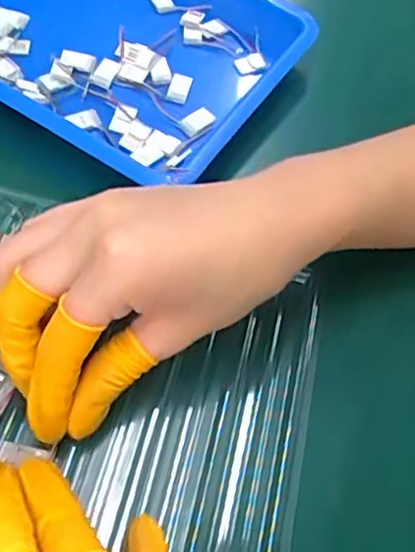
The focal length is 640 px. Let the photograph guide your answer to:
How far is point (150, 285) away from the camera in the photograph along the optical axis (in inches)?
8.79

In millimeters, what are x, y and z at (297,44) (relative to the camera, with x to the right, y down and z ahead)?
(54, -139, 368)

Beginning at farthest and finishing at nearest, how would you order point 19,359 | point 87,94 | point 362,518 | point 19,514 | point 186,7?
point 186,7
point 87,94
point 362,518
point 19,359
point 19,514

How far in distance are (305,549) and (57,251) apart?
15.4 centimetres

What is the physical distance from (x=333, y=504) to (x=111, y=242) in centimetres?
14.8

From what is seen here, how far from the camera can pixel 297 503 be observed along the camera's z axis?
0.28 metres

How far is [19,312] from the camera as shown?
0.772ft

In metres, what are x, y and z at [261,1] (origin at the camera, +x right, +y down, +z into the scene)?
(0.034, -0.173, 0.384)

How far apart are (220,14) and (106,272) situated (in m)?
0.25

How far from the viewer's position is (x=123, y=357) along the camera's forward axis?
25.1cm

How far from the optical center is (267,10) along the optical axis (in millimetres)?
385

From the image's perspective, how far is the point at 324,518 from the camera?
0.900 feet

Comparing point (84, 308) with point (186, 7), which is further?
point (186, 7)

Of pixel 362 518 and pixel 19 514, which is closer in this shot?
pixel 19 514

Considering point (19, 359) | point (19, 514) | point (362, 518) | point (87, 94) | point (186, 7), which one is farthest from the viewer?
point (186, 7)

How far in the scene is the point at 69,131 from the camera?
31.8 cm

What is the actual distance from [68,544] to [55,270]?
8.9 cm

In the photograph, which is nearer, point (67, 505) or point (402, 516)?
point (67, 505)

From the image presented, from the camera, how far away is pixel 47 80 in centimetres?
35.4

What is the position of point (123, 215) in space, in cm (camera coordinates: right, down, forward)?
(-3.0, -2.2, 23.1)

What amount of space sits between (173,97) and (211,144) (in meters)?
0.05

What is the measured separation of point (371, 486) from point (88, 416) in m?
0.12

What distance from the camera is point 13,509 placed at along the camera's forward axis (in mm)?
217
